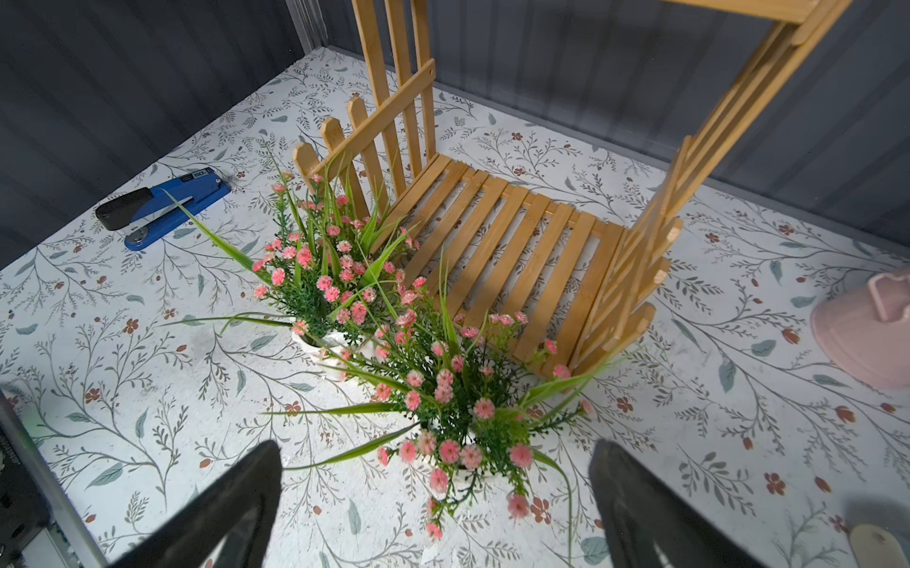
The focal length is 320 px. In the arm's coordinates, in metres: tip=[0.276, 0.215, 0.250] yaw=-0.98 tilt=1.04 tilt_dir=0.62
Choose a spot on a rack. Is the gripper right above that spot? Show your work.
Rack: pixel (502, 236)
Going straight down, the gripper lands at: (452, 480)
Offset right in the picture: about 0.062 m
Offset up in the picture: about 0.261 m
Picture right, in the arm's axes = (cos(yaw), sin(yaw)) = (cos(-0.98), sin(-0.98)) = (0.557, -0.830)
Picture up, in the arm's axes = (-sin(yaw), cos(yaw)) = (0.830, 0.557)
Move = offset right * picture right + offset up * picture up = 0.062 * (0.557, -0.830) + 0.261 * (0.830, 0.557) = (0.251, 0.094) m
Goal = tip + move = (0.276, 0.215) + (0.251, 0.094) = (0.527, 0.309) m
Distance to move = sqrt(0.251^2 + 0.094^2) = 0.268 m
Lined up (within 0.02 m)? 0.268 >= 0.02, so no
